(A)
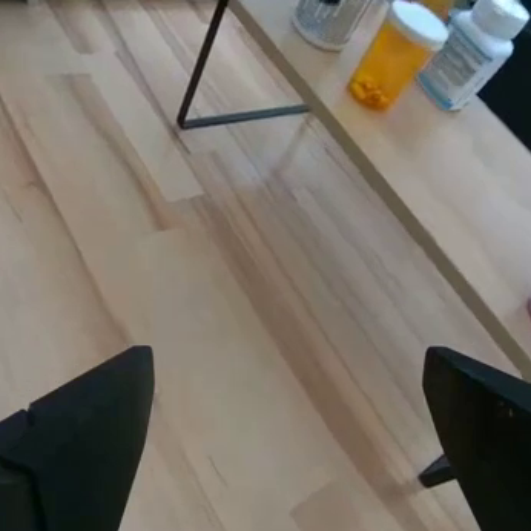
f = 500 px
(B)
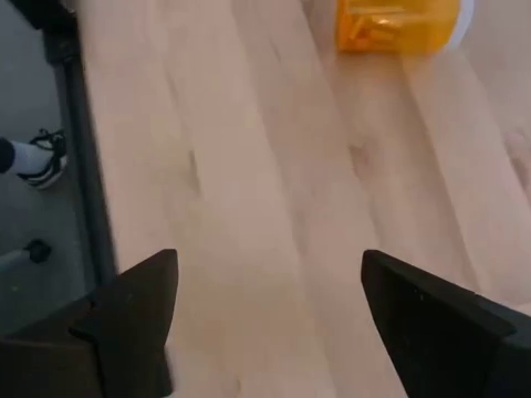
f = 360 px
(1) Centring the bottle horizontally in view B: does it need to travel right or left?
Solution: left
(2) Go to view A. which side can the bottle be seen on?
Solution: right
